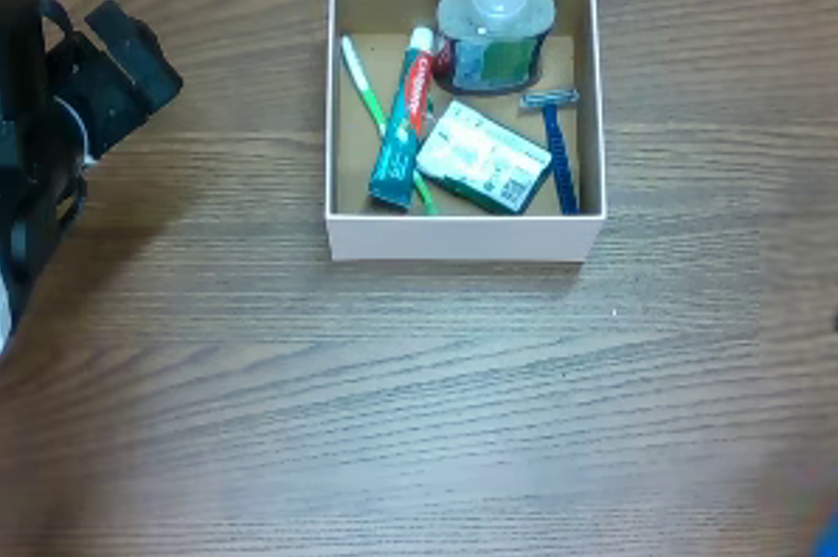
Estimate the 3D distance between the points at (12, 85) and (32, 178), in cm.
4.7
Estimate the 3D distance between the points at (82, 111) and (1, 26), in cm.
12.3
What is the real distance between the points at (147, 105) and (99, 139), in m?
0.034
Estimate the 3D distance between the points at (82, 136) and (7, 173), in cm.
9.8
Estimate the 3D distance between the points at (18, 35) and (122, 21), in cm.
12.8
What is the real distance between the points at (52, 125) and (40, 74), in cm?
5.2
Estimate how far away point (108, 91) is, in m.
0.740
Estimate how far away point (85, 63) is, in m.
0.735
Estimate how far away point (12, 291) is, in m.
0.589
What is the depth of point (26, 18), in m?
0.630
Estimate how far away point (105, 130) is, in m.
0.749
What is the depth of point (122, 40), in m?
0.750
